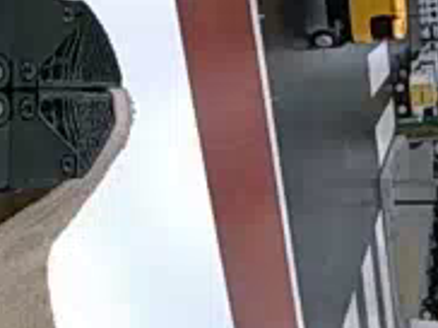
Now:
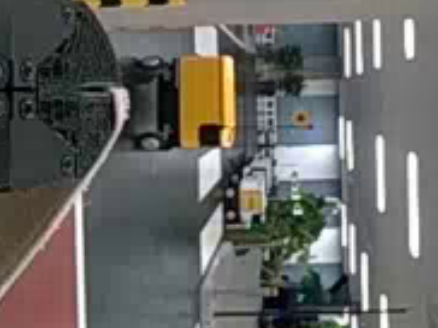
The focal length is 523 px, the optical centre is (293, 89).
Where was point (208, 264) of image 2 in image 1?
[384, 156]
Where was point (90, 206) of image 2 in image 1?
[277, 100]
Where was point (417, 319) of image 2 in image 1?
out of view
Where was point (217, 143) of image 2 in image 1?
[389, 35]
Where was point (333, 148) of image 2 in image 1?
out of view
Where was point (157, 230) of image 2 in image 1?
[336, 124]
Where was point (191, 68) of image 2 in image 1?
out of view
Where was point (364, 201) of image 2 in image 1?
out of view
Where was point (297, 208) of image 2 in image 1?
out of view
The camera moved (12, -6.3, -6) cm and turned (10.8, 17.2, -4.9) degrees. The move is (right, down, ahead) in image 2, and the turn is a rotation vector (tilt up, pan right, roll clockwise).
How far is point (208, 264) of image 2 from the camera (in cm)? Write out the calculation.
Same point in image 1: (384, 156)
Lens distortion: small
Corrected for the turn = (384, 156) rotated by (-10.8, -17.2, 4.9) degrees = (215, 261)
Shift in x = 215 - 208 = 7 px, too small to triangulate
Depth by eye ≈ 715.6 cm
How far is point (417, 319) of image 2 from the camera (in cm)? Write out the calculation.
Same point in image 1: out of view, so can't triangulate
Depth by eye ≈ 619.9 cm
